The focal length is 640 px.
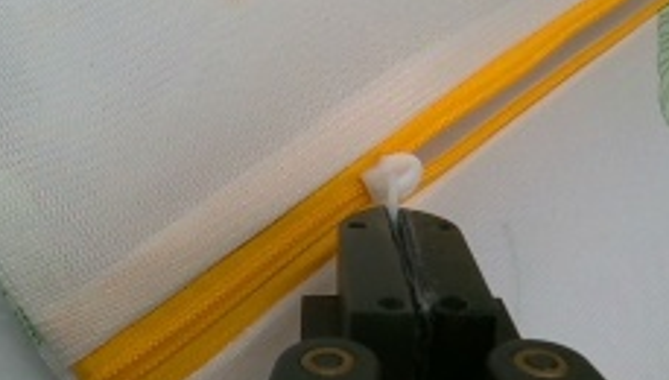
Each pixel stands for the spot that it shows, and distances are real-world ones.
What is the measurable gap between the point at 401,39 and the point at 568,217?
64 millimetres

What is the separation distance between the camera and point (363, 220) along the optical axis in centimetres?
10.9

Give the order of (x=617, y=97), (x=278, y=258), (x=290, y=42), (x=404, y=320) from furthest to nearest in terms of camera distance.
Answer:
(x=617, y=97), (x=290, y=42), (x=278, y=258), (x=404, y=320)

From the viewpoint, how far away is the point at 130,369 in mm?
92

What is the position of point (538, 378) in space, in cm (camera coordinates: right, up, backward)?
(2.3, -2.1, -6.8)

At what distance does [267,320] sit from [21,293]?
41 millimetres

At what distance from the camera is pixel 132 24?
0.410 ft

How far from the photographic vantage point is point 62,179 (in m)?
0.113

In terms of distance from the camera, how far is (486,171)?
159 millimetres

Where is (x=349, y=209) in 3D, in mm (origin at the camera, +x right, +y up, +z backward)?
(3, -4, -126)

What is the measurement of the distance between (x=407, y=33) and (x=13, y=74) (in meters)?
0.086

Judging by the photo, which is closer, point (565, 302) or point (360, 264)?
point (360, 264)

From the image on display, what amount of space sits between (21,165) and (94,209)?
0.015m

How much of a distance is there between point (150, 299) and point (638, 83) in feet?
0.511

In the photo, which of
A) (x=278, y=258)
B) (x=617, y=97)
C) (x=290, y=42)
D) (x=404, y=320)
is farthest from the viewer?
(x=617, y=97)

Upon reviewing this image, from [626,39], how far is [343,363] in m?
0.157

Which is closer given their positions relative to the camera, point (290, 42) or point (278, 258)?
point (278, 258)

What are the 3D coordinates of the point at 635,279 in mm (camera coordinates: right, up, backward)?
(83, -25, -173)

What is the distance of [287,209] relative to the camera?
11.7 centimetres

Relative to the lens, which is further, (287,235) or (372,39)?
(372,39)

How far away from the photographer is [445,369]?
8.0 cm

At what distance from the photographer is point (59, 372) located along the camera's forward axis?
0.091 meters

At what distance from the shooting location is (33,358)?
9.7 centimetres
